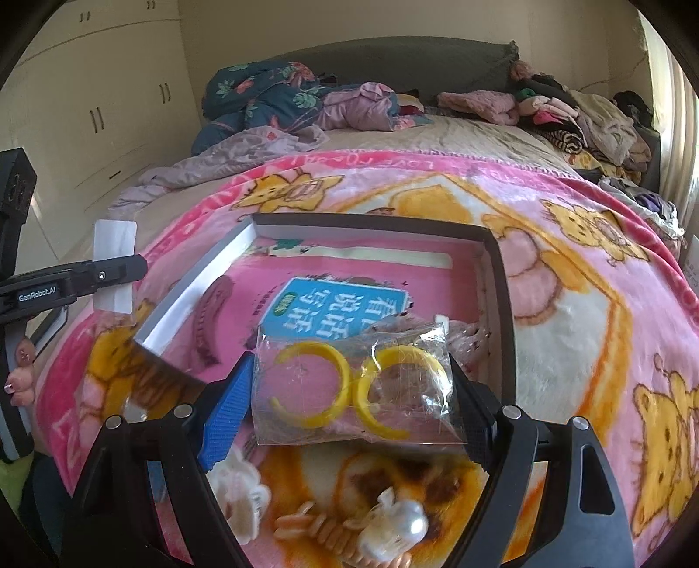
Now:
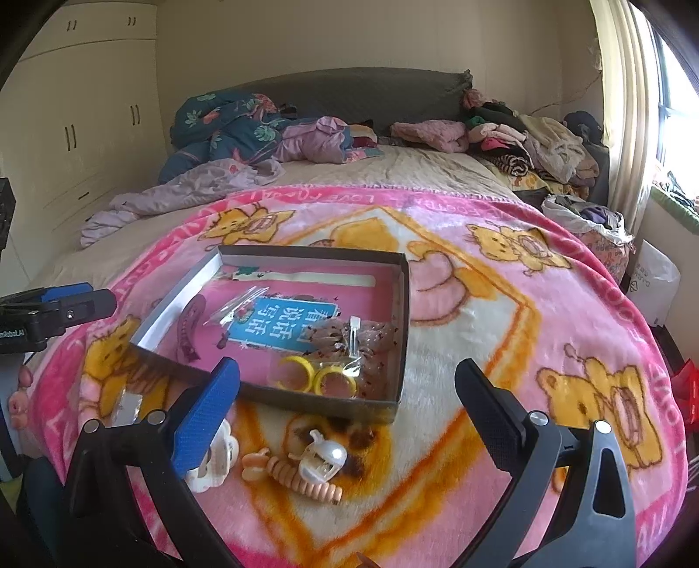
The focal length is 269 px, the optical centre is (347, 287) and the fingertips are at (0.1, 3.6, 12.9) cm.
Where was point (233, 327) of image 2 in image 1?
[268, 320]
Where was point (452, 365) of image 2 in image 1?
[553, 381]
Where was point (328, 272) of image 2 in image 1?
[392, 248]
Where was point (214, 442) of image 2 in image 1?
[236, 498]
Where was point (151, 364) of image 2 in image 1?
[161, 367]
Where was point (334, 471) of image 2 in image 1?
[409, 547]
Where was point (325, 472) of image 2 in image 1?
[395, 548]
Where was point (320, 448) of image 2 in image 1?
[392, 519]
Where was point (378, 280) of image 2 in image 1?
[455, 260]
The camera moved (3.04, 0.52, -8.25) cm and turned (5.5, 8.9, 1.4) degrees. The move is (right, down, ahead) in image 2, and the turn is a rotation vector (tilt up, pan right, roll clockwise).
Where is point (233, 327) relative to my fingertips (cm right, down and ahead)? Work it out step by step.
In image 1: (268, 320)
Lens distortion: too large to triangulate
Depth by eye ≈ 30.1 cm
Right of the camera ≈ -13.6 cm
Down from the camera ≈ 4.9 cm
From the fingertips = (right, down, depth) − fingertips = (-13.6, 4.9, 30.1) − (0.1, 3.6, 12.9) = (-13.7, 1.3, 17.2) cm
Would closing now pinch that exact spot? no
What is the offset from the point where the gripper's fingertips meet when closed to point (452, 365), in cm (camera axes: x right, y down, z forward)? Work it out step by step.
In image 1: (553, 381)
Lens distortion: too large to triangulate
Depth by eye ≈ 25.1 cm
Right of the camera ≈ 10.7 cm
Down from the camera ≈ 7.9 cm
From the fingertips = (right, down, depth) − fingertips = (10.7, 7.9, 25.1) − (0.1, 3.6, 12.9) = (10.6, 4.3, 12.2) cm
Would closing now pinch that exact spot? no
